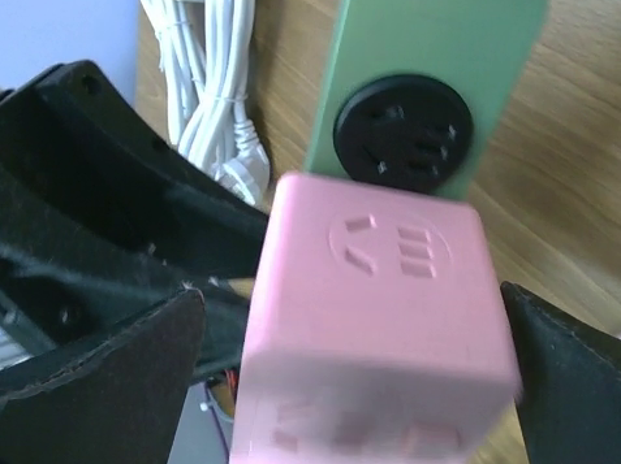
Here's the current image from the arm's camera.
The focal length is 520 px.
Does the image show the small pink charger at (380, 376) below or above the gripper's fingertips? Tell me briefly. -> The small pink charger at (380, 376) appears below the gripper's fingertips in the image.
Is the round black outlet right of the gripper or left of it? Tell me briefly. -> Right, judging by the image.
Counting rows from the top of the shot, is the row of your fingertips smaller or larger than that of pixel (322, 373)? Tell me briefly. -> The row number is smaller for the fingertips.
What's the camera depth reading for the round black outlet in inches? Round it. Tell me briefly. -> Estimated at 5 inches.
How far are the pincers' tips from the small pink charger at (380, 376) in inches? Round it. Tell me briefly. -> Close to 2 inches.
